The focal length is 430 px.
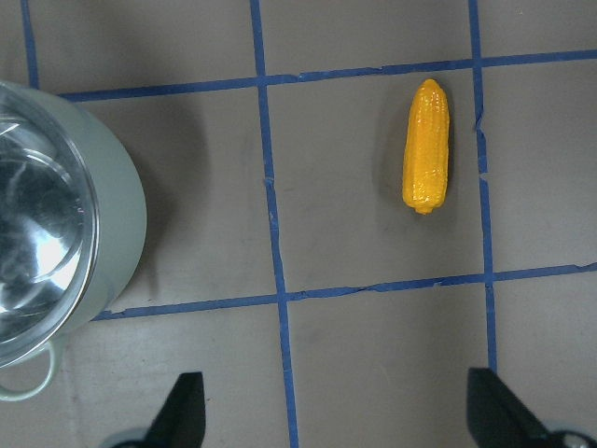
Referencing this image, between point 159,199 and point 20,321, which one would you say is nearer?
point 20,321

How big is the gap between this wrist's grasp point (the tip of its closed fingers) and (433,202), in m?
0.316

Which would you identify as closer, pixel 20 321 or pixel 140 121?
pixel 20 321

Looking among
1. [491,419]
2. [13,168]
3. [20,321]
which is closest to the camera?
[491,419]

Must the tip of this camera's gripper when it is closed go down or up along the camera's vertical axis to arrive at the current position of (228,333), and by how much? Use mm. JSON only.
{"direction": "down", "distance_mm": 67}

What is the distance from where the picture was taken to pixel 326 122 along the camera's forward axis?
18.44 inches

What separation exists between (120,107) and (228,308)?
24.6 cm

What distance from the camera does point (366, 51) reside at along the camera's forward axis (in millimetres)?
463

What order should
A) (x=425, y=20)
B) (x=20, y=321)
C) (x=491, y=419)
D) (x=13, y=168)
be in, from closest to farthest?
(x=491, y=419)
(x=20, y=321)
(x=13, y=168)
(x=425, y=20)

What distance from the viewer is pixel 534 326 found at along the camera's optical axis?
1.627 feet

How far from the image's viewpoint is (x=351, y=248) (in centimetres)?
48.2

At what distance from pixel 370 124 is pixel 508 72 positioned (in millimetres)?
161

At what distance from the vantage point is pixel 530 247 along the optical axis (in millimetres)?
488

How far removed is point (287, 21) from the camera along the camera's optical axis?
1.502ft

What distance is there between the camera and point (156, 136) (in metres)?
0.464

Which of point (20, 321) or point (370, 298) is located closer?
point (20, 321)

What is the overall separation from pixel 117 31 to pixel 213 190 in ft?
0.638

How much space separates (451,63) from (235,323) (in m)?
0.371

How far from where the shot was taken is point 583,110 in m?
0.476

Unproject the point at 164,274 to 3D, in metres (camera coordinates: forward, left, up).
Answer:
(0.477, 0.154, -0.059)

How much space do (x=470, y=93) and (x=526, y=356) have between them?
30.7cm

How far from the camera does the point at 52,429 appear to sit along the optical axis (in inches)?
19.21

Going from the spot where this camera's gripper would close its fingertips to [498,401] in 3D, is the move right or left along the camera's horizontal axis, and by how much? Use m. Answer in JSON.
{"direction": "right", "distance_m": 0.044}

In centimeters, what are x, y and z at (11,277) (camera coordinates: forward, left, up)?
(42.1, 28.7, -5.6)

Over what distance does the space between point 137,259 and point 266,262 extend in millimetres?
134

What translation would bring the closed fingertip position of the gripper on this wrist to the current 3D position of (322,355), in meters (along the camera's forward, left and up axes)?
(0.331, -0.010, -0.092)

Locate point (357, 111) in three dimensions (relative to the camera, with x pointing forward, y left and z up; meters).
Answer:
(0.469, -0.058, 0.119)
